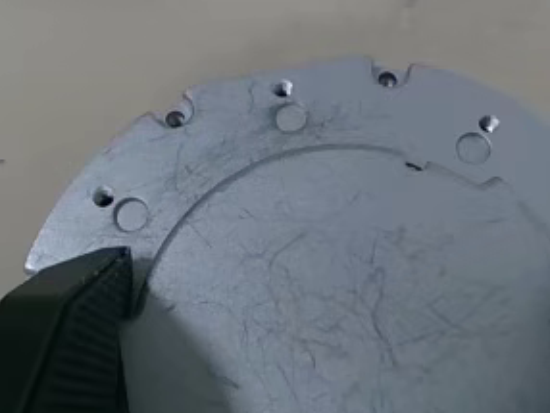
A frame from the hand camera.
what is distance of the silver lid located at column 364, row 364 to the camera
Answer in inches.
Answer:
3.6
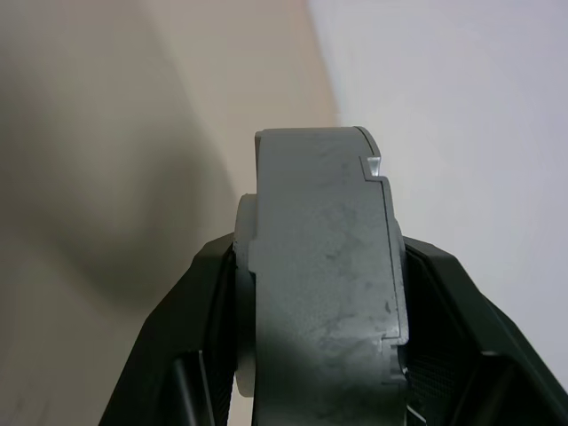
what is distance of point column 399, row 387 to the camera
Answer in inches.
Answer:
2.5
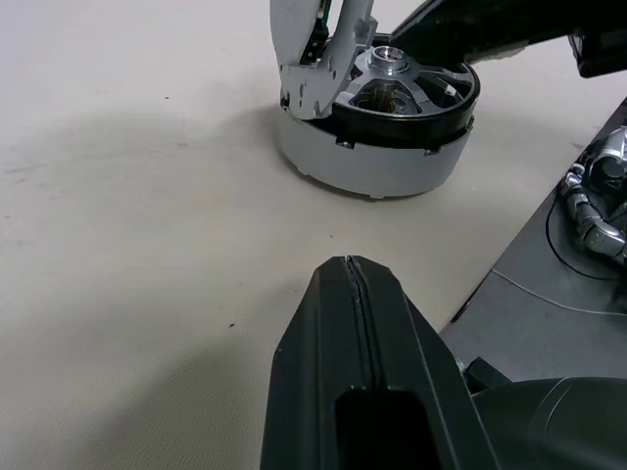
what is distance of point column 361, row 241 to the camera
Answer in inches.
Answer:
6.5
